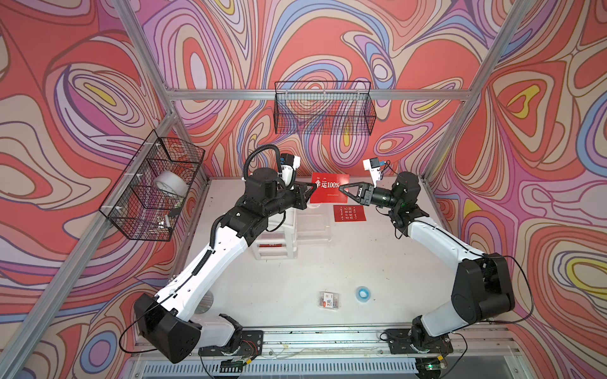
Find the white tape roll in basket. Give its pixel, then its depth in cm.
(165, 180), 76.7 cm
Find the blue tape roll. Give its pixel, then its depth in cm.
(363, 293), 84.6 cm
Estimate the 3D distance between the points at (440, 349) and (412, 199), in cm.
49.9
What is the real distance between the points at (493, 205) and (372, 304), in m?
0.555
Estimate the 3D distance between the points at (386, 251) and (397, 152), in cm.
50.2
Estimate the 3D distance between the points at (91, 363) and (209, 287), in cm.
46.6
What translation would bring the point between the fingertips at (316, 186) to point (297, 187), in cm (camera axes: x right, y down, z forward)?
-5.3, 0.9, -9.7
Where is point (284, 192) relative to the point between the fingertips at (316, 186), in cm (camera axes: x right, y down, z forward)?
-8.9, 2.0, -8.9
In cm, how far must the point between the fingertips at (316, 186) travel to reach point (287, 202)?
13.1
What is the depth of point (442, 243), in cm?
52.8
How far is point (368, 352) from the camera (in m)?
0.736
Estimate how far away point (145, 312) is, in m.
0.391
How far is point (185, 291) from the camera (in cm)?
41.3
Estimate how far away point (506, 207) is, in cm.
76.9
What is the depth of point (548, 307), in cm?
63.9
